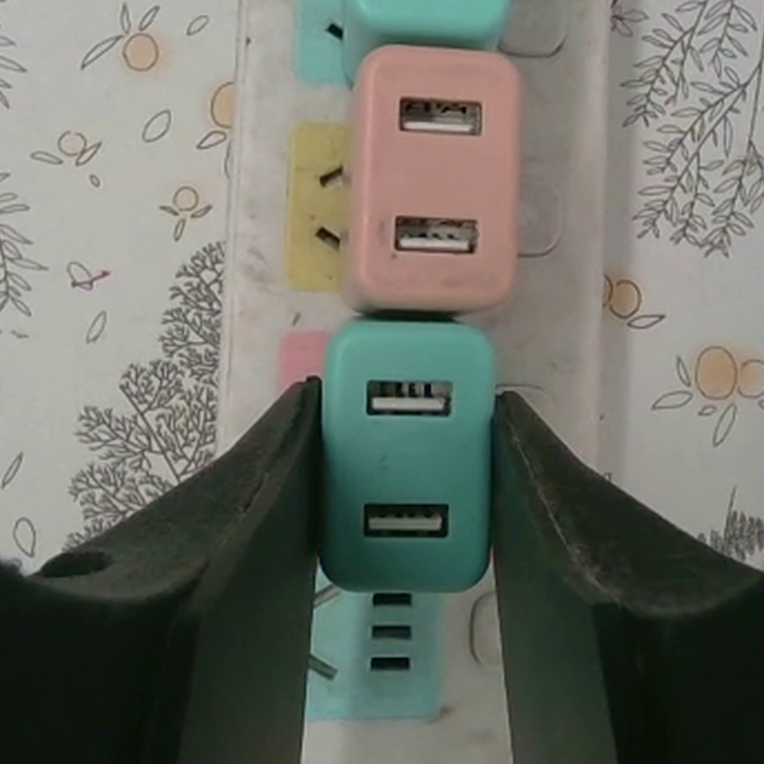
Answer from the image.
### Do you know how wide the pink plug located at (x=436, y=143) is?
1 in.

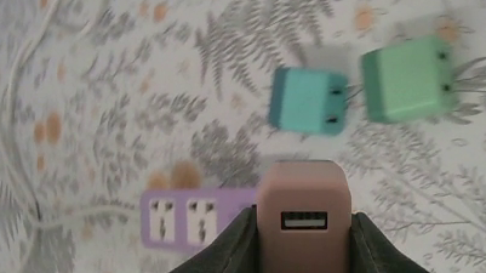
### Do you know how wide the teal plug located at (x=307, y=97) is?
2 in.

